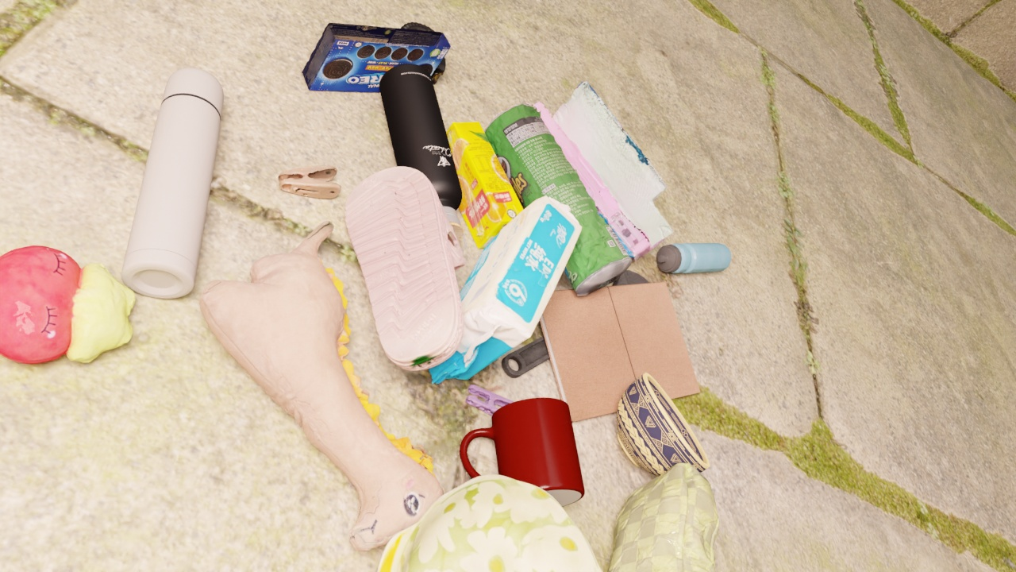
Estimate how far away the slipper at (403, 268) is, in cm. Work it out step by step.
Edge pixels: (382, 169), (439, 363)
True span across the view: about 18.8 cm
Span in the image = sqrt((439 - 382)^2 + (363 - 169)^2) = 202 px
Focal length: about 730 px
Distance from the camera = focal length * true span / span in the image = 730 * 18.8 / 202 = 67.9 cm
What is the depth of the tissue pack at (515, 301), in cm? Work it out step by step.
Edge pixels: (550, 197), (463, 379)
True span across the view: about 19.7 cm
Span in the image = sqrt((550 - 463)^2 + (379 - 197)^2) = 202 px
Distance from the camera = focal length * true span / span in the image = 730 * 19.7 / 202 = 71.2 cm
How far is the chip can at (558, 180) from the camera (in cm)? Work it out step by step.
Edge pixels: (502, 112), (609, 281)
True span across the view: about 22.4 cm
Span in the image = sqrt((609 - 502)^2 + (281 - 112)^2) = 200 px
Distance from the camera = focal length * true span / span in the image = 730 * 22.4 / 200 = 81.8 cm
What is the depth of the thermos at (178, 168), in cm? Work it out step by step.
Edge pixels: (196, 69), (155, 298)
True span across the view: about 19.9 cm
Span in the image = sqrt((196 - 155)^2 + (298 - 69)^2) = 233 px
Distance from the camera = focal length * true span / span in the image = 730 * 19.9 / 233 = 62.3 cm
